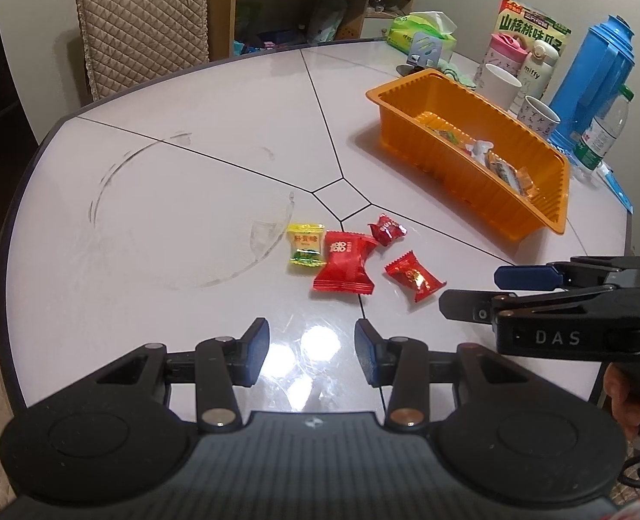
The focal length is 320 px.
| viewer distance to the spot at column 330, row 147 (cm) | 37.5 |
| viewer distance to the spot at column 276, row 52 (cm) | 52.2 |
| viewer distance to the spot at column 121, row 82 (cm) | 78.0 |
